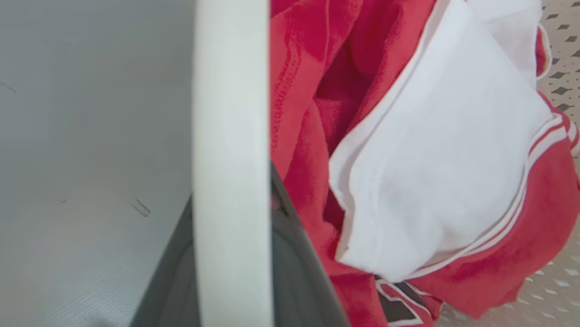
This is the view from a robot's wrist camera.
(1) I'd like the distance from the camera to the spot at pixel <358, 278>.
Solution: 13.7 centimeters from the camera.
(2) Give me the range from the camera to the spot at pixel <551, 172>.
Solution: 19.7 centimeters, roughly.
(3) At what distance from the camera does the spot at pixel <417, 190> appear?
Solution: Roughly 15.0 centimeters.
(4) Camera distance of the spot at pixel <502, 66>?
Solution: Looks like 15.4 centimeters.
